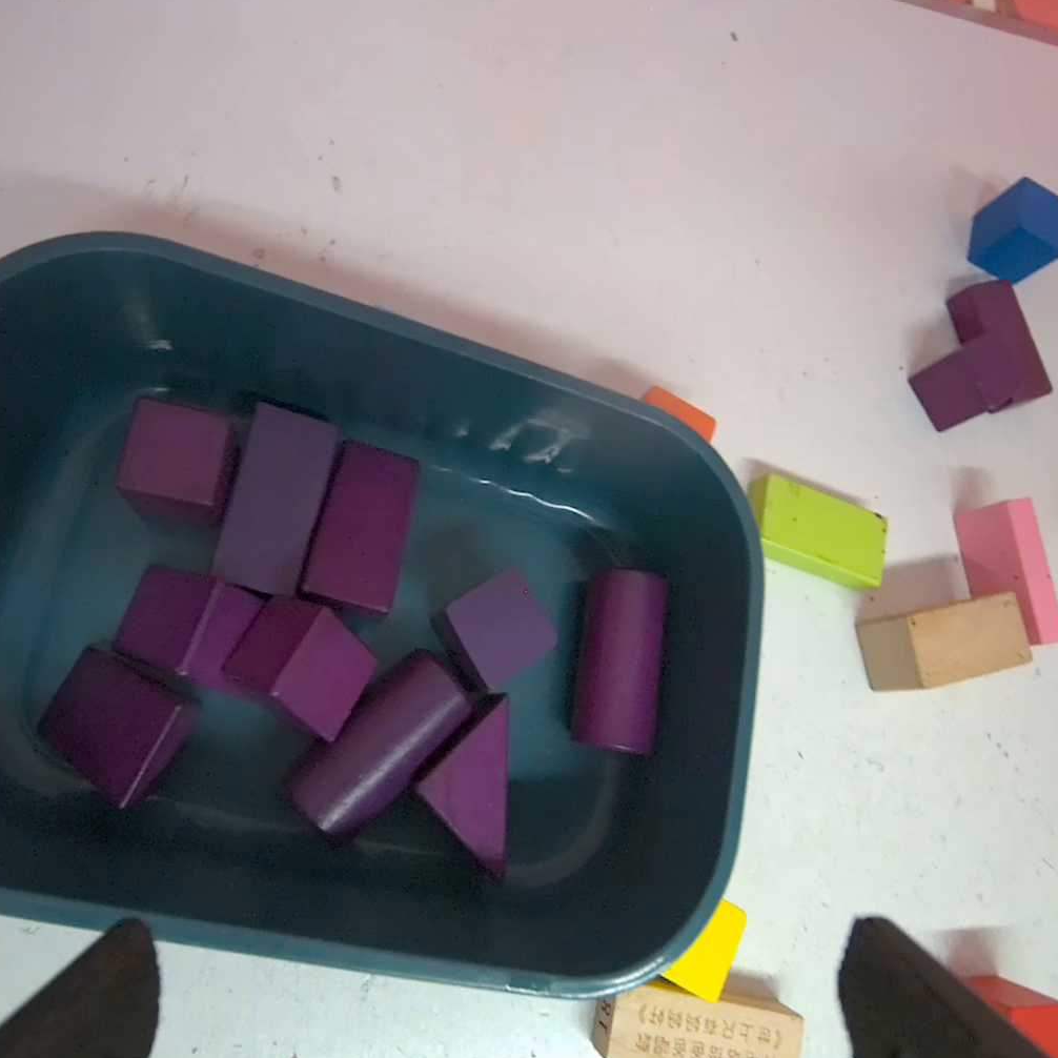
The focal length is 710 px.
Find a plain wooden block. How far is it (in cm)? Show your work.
Pixel: (960, 642)
Edge pixels: (864, 662), (1025, 627)
Size in the image = √((1025 - 864)² + (662 - 627)²) = 165 px
Actual size ≈ 6.6 cm
Distance = focal length · actual size / size in the image = 710 · 6.6 / 165 = 28.4 cm
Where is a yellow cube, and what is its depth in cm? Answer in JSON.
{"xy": [715, 971], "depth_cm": 23.5}
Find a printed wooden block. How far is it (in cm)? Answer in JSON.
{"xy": [736, 1040], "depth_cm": 24.8}
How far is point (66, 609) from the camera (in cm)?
23.0
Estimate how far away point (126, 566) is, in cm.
23.8
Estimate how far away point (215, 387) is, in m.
0.248
